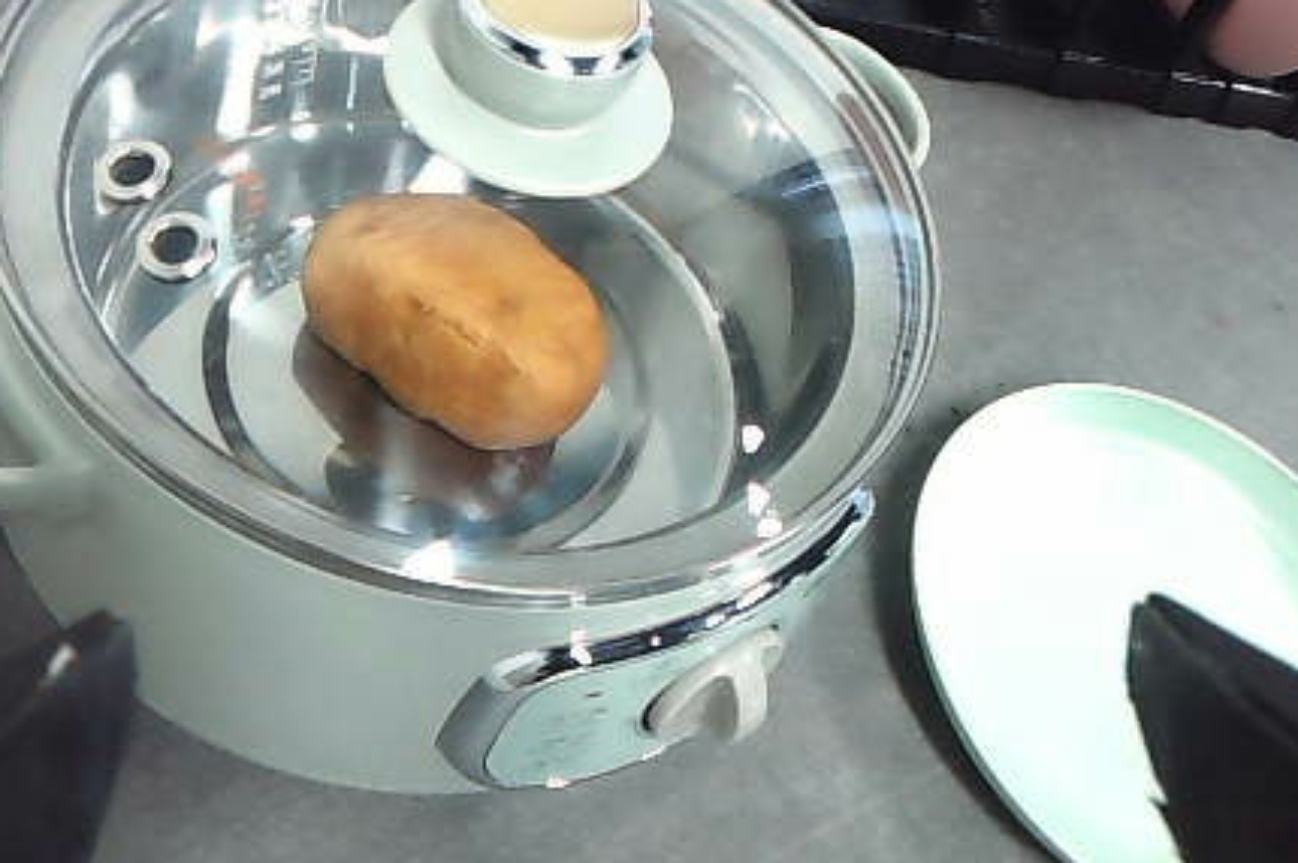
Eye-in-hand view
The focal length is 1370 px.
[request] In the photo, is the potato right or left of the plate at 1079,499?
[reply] left
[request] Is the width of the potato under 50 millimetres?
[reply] no
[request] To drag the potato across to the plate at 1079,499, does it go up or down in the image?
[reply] down
